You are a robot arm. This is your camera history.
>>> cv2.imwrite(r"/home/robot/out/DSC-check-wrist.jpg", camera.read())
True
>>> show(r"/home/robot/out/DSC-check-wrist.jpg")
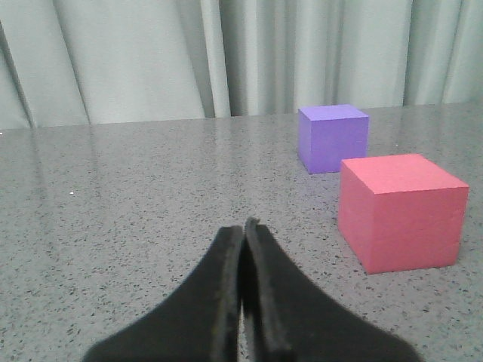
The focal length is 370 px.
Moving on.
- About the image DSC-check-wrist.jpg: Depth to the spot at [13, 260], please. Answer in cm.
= 27.7
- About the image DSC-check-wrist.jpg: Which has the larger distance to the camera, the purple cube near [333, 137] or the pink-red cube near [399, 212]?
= purple cube
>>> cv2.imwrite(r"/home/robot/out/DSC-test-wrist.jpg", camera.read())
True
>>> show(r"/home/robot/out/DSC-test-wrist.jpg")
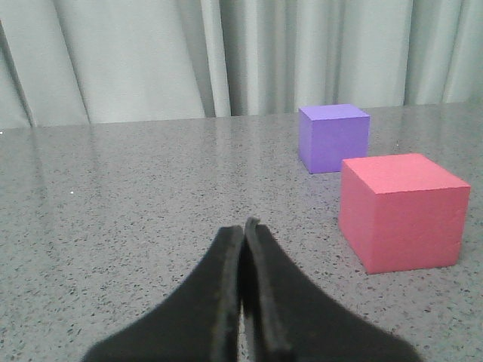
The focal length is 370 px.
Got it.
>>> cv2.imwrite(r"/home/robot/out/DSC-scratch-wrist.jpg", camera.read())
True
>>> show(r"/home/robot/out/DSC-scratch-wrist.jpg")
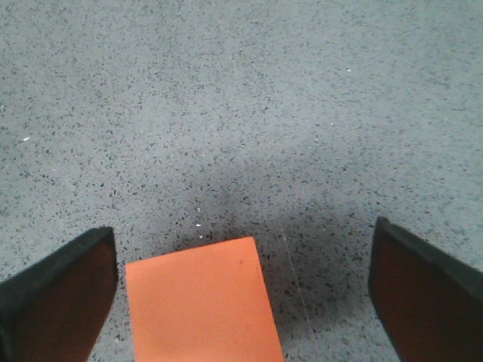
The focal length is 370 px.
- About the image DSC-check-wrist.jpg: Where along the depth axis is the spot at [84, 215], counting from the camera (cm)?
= 33.6
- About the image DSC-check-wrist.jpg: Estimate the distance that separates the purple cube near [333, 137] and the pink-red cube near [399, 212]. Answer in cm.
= 16.7
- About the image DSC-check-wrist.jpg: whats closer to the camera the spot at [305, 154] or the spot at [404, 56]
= spot at [305, 154]
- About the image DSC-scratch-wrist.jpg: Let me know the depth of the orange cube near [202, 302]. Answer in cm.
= 16.5
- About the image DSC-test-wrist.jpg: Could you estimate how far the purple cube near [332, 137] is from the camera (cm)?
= 38.3
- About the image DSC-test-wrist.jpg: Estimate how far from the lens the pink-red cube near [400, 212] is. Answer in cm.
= 22.6
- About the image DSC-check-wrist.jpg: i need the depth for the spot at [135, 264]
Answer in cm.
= 26.3
